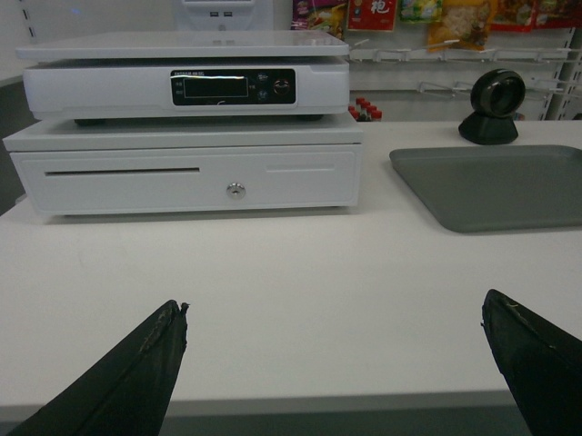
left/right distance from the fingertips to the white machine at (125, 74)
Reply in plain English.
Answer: Lining my fingers up with the white machine at (125, 74) takes a sideways move of 19.0 centimetres to the left.
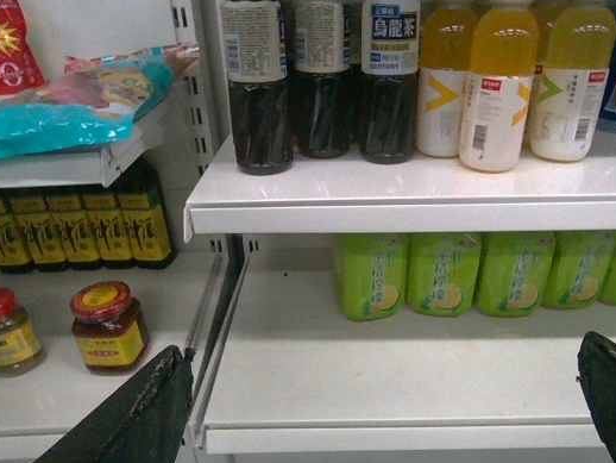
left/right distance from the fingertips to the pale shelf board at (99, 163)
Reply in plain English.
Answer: Lining my fingers up with the pale shelf board at (99, 163) takes a sideways move of 22.4 centimetres to the left.
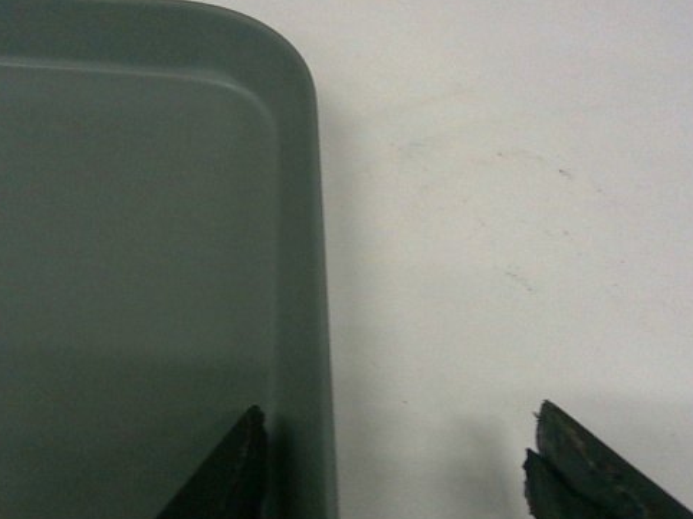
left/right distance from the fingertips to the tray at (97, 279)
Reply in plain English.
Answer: Lining my fingers up with the tray at (97, 279) takes a sideways move of 5.7 centimetres to the left.
